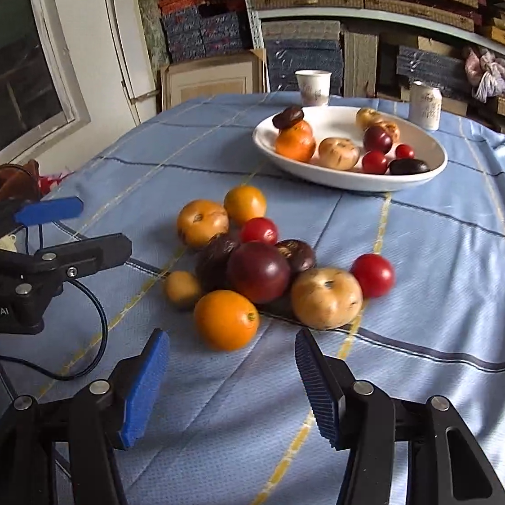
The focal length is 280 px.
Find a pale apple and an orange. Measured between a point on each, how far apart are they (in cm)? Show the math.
Pale apple: at (327, 297), depth ≈ 15.5 cm
Orange: at (227, 320), depth ≈ 15.1 cm
Gap in the image plane ≈ 5.9 cm
Depth gap = 15.5 - 15.1 = 0.4 cm
Straight-line distance = sqrt(gap in the image plane^2 + depth gap^2) = sqrt(5.9^2 + 0.4^2) = 5.9 cm
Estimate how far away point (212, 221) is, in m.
0.221
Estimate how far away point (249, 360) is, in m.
0.162
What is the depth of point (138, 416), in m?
0.073
